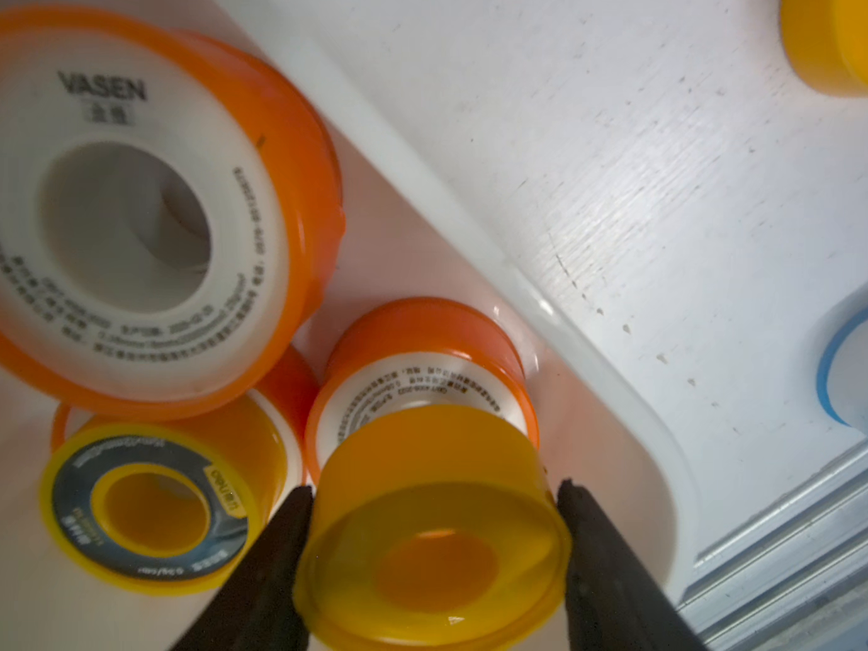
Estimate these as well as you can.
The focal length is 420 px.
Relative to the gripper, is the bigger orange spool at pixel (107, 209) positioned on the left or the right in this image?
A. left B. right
A.
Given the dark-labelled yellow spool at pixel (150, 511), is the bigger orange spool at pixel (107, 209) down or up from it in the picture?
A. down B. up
B.
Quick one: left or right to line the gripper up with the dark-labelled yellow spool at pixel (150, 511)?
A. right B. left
B.
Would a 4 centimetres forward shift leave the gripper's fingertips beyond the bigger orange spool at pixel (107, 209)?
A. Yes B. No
A.
